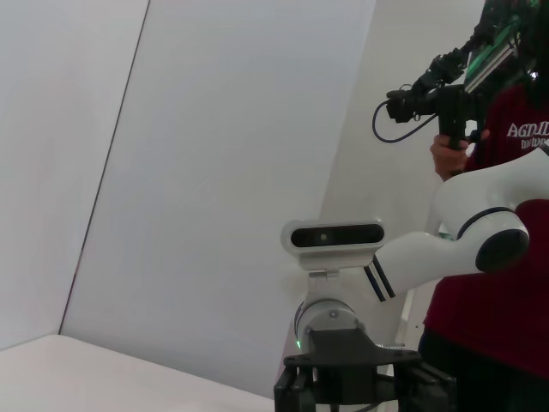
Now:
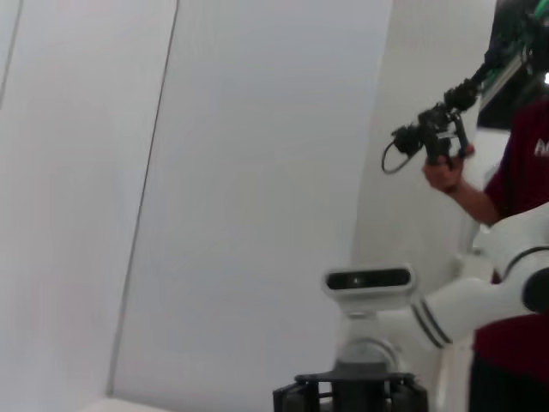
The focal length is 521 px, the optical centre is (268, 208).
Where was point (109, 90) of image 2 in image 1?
[85, 20]
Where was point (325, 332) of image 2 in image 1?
[286, 291]
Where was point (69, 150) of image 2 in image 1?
[37, 77]
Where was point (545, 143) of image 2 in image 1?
[517, 128]
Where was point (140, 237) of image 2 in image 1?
[107, 180]
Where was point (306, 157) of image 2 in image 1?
[284, 115]
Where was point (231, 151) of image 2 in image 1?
[208, 101]
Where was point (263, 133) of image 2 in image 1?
[243, 86]
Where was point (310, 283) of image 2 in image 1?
[276, 242]
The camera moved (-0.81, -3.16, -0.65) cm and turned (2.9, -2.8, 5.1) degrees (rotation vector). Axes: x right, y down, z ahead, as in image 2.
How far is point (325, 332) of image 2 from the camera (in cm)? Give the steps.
Same point in image 1: (286, 291)
Lens distortion: small
With the camera's turn undone = (286, 291) rotated by (-2.9, 2.8, -5.1) degrees = (320, 315)
Disparity in y = 315 − 332 = -17 px
Pixels from centre = 315 − 208 = 107 px
Depth = (focal length × move down − pixels from centre × move ahead) / disparity = (521 × (-3.16) − 107 × (-0.65)) / (-17) = (-1646.36 − (-69.55)) / (-17) = -1576.81 / (-17) = 92.8 cm
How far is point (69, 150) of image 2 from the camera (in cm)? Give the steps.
Same point in image 1: (37, 77)
Lens distortion: small
With the camera's turn undone = (37, 77) rotated by (-2.9, 2.8, -5.1) degrees = (60, 126)
Disparity in y = 126 − 150 = -24 px
Pixels from centre = 126 − 208 = -82 px
Depth = (focal length × move down − pixels from centre × move ahead) / disparity = (521 × (-3.16) − (-82) × (-0.65)) / (-24) = (-1646.36 − 53.3) / (-24) = -1699.66 / (-24) = 70.8 cm
